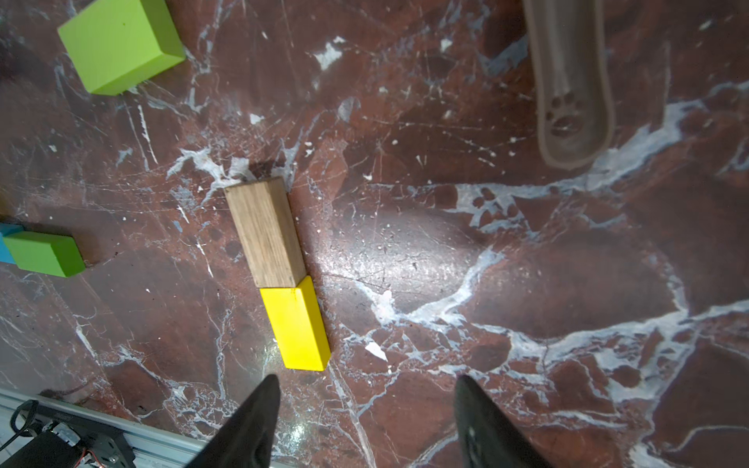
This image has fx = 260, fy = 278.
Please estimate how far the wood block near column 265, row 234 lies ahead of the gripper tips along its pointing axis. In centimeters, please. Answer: Approximately 7.0 centimeters.
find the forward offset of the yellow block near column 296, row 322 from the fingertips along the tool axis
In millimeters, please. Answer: Looks like 62 millimeters.
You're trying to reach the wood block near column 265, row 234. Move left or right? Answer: I'm going with left.
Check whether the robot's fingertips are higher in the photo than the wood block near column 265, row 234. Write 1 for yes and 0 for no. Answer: 0.
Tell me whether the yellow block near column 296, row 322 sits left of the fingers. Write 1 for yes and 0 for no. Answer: 1
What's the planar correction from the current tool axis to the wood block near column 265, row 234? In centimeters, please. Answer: To center the wood block near column 265, row 234 on the tool axis, the gripper moves 5.8 centimeters to the left and 2.2 centimeters up.
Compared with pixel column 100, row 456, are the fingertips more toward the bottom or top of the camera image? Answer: The fingertips are closer to the top edge than pixel column 100, row 456.
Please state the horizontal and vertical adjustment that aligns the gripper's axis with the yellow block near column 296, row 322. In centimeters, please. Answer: Move 4.5 centimeters to the left and 3.2 centimeters down.
